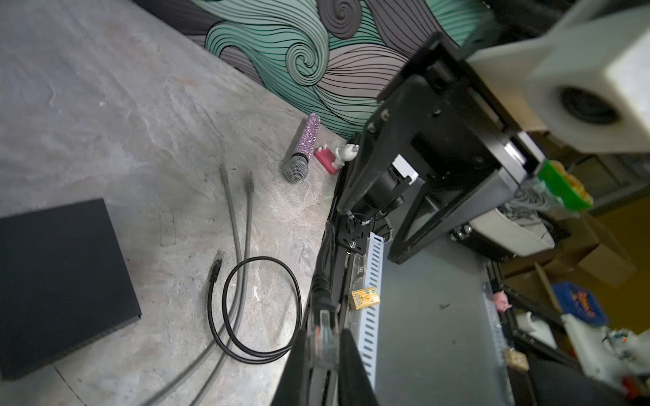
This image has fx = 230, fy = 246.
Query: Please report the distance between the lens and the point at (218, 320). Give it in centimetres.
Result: ~31.6 cm
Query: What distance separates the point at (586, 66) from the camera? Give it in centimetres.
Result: ~6.7 cm
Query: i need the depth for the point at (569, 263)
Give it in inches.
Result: ~65.3 in
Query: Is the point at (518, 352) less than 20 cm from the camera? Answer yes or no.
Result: no
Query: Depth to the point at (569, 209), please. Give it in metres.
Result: ~1.463 m
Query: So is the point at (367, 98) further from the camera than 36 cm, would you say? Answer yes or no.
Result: yes
